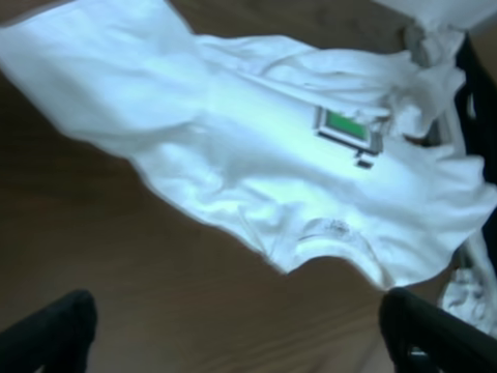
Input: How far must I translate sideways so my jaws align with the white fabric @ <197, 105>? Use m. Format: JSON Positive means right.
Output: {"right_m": -0.042}
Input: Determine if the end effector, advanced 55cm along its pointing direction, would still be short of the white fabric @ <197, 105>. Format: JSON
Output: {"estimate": false}
